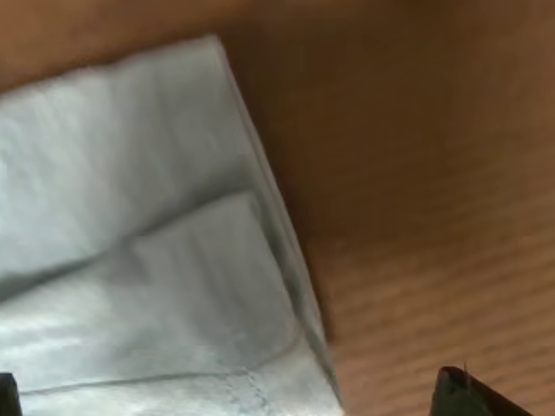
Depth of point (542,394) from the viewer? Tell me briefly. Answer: The range from the camera to point (542,394) is 149mm.
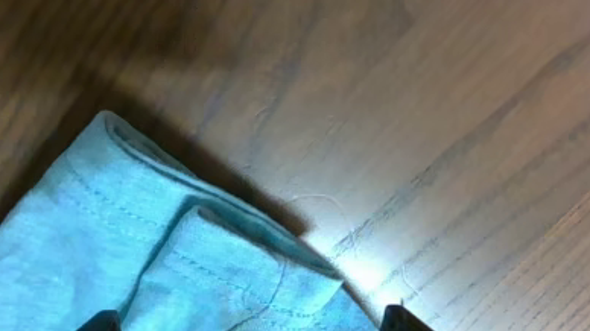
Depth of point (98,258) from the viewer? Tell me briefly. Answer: The range from the camera to point (98,258) is 149mm.
